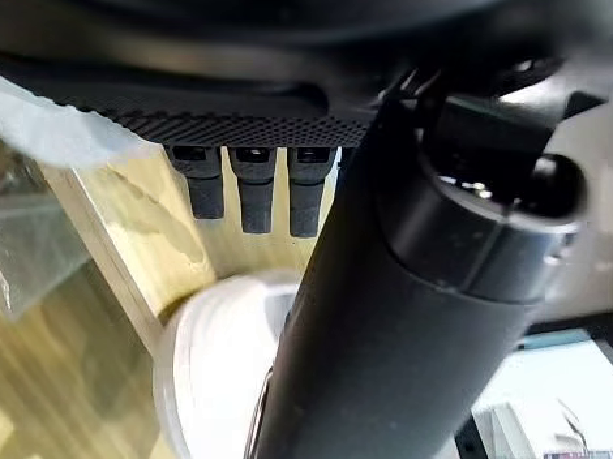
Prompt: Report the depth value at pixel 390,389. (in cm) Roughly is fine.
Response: 6 cm

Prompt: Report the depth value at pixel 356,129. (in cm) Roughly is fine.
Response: 7 cm

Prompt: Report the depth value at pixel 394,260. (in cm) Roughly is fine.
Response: 5 cm

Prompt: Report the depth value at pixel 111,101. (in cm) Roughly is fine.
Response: 6 cm

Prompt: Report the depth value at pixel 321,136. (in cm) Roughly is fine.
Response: 8 cm

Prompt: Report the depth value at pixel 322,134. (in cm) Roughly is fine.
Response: 8 cm

